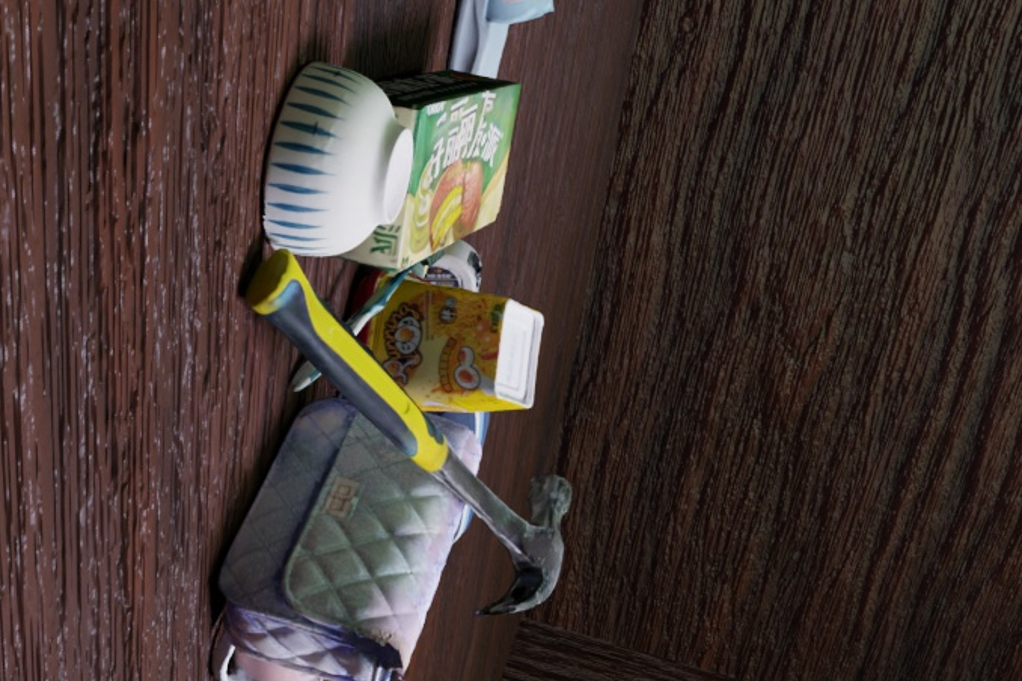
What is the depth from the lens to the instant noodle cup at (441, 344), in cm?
106.5
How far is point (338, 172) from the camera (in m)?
0.79
